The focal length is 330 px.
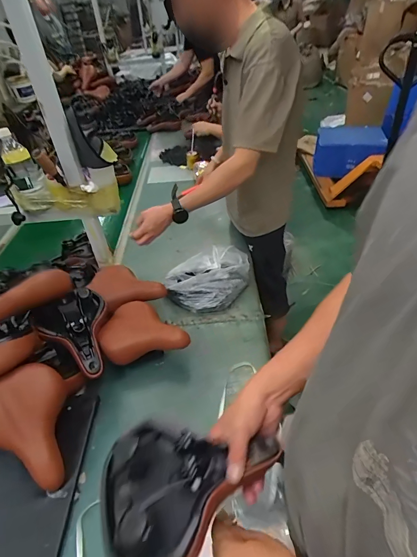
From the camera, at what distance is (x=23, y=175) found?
933 mm

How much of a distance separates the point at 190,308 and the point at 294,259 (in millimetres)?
1354

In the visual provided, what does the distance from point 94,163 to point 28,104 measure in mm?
1435

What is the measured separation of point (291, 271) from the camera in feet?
7.15

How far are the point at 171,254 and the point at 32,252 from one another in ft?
2.60

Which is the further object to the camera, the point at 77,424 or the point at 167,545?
the point at 77,424

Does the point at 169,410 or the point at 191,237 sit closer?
the point at 169,410

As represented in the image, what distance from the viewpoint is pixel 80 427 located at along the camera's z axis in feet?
2.54

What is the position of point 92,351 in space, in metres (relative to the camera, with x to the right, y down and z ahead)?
(-0.296, 0.187, 0.843)

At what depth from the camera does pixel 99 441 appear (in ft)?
2.48

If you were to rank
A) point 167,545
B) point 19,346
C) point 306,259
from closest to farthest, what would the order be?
point 167,545 → point 19,346 → point 306,259

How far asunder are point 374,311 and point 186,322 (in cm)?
79.3

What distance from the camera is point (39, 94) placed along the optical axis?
788mm

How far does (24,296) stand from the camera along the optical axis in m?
0.73

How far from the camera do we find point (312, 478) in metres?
0.32

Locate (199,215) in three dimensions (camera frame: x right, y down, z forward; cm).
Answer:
(-3.6, -25.7, 136.0)

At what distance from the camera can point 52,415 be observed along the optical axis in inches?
28.80

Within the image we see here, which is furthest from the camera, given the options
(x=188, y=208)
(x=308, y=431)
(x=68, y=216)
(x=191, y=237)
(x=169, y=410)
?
(x=191, y=237)

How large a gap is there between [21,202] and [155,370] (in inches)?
24.77

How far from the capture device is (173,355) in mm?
915

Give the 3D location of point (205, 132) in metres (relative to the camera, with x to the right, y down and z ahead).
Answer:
(-0.018, -0.903, 2.052)

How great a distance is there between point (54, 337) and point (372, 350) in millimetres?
786
